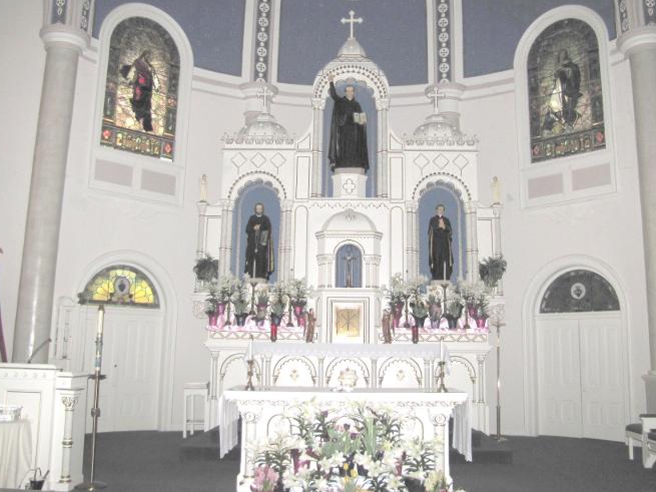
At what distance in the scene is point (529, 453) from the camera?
9.81 m

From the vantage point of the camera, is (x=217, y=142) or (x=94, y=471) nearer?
(x=94, y=471)

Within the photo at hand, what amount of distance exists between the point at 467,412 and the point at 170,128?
27.9 feet

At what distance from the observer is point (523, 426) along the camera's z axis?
12082 millimetres

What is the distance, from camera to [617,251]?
1148 centimetres

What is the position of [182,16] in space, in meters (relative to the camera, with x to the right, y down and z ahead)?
(-3.14, -4.96, 14.08)

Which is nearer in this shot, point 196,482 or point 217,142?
point 196,482

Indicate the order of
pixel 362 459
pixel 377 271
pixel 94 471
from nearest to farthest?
pixel 362 459
pixel 94 471
pixel 377 271

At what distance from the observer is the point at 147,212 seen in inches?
500

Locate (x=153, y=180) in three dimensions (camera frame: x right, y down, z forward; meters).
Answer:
(-3.44, -1.29, 12.89)

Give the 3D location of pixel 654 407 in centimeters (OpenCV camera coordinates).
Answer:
(512, 253, 1002)

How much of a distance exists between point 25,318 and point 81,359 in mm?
1584

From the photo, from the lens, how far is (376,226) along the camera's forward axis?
40.2 feet

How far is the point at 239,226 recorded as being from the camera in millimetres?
13387

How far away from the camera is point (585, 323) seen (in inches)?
467

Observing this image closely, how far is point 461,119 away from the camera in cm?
1399

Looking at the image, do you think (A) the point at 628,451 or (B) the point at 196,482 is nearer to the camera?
(B) the point at 196,482

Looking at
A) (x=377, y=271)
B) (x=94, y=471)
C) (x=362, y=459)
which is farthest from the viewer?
(x=377, y=271)

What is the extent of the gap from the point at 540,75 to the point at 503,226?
10.9 feet

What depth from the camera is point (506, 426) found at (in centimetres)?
1223

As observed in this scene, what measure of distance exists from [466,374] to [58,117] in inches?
324

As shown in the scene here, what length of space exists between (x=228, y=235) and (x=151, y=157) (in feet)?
7.45

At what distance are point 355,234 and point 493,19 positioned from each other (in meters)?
6.09
